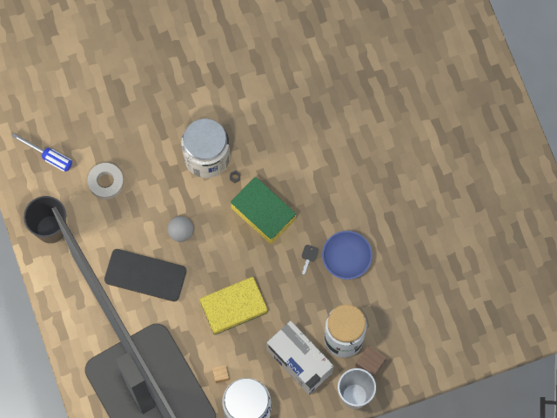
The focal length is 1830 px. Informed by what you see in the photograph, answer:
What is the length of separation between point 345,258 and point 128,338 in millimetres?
620

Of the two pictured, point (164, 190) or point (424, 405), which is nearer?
point (164, 190)

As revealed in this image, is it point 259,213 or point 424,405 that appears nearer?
point 259,213

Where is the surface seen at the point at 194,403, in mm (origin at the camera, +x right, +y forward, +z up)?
(-151, 3289, -350)

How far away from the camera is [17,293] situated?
4029mm

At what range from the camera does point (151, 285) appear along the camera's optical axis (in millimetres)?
3350

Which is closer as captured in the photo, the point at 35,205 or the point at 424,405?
the point at 35,205

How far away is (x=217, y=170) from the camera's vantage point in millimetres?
3379

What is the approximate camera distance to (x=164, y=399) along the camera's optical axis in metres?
2.852

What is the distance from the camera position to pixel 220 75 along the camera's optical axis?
3.471 meters

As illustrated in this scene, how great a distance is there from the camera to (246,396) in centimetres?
319.3

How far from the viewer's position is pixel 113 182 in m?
3.393

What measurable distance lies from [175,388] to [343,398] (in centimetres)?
31.3

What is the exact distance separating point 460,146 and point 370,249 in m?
0.272

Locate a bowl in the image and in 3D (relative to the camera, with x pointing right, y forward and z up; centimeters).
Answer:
(346, 254), at (12.6, 337.1, -8.4)

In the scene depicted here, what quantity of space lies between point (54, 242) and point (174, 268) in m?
0.229

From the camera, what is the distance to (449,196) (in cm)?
340.7

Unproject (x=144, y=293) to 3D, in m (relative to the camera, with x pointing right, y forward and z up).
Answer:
(-0.245, 3.347, -0.154)
